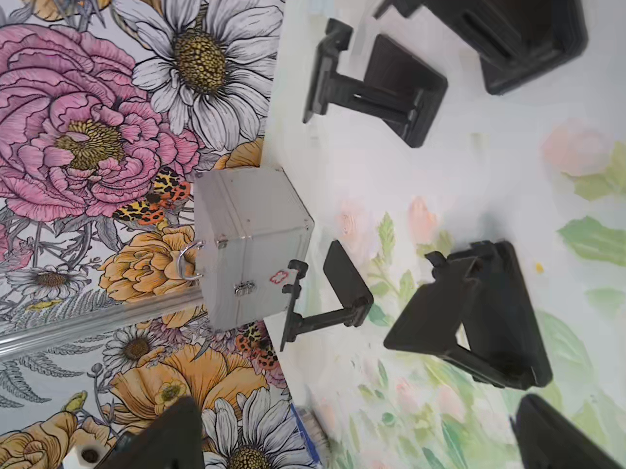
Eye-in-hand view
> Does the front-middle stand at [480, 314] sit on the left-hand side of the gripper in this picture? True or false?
False
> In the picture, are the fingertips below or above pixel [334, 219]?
Below
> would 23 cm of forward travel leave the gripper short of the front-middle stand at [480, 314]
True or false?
False
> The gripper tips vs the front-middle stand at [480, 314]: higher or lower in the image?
Lower
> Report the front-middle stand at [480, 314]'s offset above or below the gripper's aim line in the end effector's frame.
Down by 11.7 cm
